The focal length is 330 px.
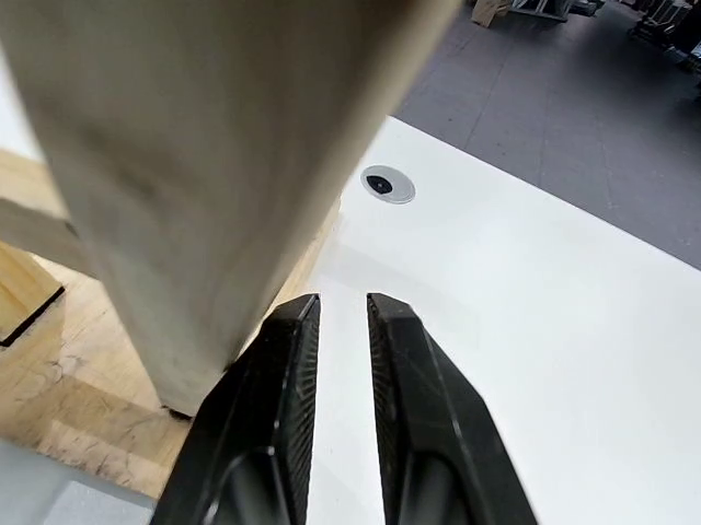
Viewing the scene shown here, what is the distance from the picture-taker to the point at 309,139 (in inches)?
3.56

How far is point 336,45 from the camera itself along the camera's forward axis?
3.15 inches

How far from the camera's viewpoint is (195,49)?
0.265ft

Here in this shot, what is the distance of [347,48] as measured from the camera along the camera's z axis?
0.082 m

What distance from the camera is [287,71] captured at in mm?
82

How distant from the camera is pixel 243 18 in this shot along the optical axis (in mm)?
76

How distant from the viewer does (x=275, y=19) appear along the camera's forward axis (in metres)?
0.076

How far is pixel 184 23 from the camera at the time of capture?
79mm

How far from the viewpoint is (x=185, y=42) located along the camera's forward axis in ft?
0.264
